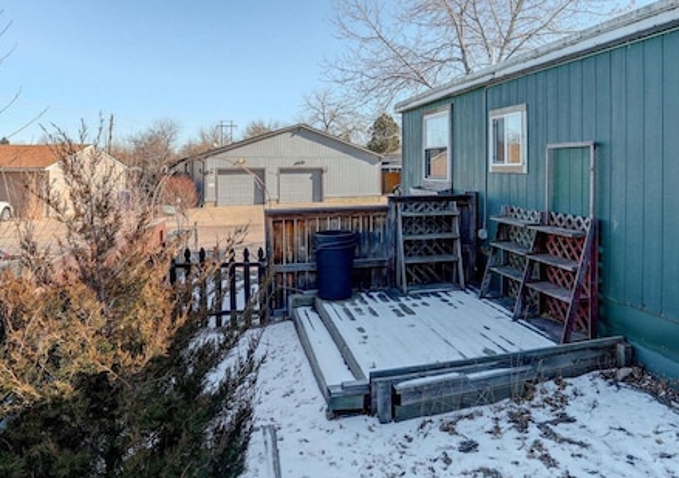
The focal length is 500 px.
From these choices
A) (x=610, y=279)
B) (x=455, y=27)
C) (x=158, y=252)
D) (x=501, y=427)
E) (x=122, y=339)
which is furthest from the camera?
(x=455, y=27)

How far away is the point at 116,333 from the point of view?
7.75 feet

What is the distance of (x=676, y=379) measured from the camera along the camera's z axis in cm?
395

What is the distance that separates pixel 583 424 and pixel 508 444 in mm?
648

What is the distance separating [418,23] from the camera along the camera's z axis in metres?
15.0

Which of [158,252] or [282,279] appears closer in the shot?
[158,252]

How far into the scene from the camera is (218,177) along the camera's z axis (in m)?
27.4

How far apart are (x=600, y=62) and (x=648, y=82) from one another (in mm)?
682

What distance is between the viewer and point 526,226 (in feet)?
17.8

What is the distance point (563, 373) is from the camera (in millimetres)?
4250

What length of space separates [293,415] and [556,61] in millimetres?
4495

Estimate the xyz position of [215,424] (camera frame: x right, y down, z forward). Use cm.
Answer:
(-61, 92, 269)

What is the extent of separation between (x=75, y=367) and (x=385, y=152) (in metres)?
35.2

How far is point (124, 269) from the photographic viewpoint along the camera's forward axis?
8.12 feet

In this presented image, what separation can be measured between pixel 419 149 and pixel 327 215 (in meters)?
3.53

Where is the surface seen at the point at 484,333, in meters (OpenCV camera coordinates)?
(1.48, 0.94, 4.96)

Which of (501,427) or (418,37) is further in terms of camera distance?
(418,37)

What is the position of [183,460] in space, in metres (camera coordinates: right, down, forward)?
(-0.65, 0.94, 2.31)

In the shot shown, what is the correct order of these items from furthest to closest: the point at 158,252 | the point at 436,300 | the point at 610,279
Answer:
the point at 436,300
the point at 610,279
the point at 158,252

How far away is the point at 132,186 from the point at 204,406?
1181 millimetres

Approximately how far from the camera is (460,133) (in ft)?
25.6

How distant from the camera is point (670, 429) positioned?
11.1ft

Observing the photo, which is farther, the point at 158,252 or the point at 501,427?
the point at 501,427
